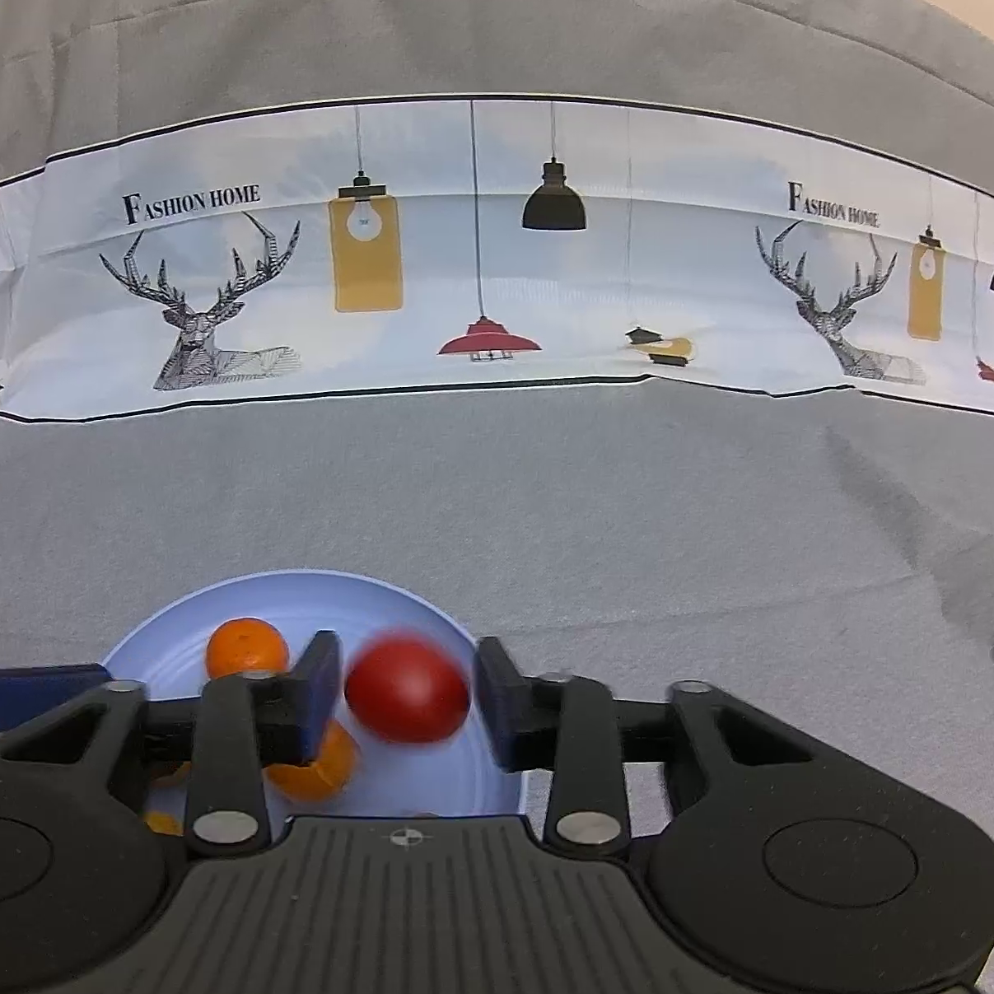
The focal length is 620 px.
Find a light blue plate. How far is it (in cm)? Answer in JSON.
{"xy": [453, 775], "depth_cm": 24.5}
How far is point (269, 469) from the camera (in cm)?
40.0
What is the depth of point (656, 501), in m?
0.360
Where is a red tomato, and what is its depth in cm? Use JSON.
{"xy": [407, 693], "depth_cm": 12.9}
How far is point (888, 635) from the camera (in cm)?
27.5
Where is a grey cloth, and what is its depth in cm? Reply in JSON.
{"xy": [856, 563], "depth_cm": 31.2}
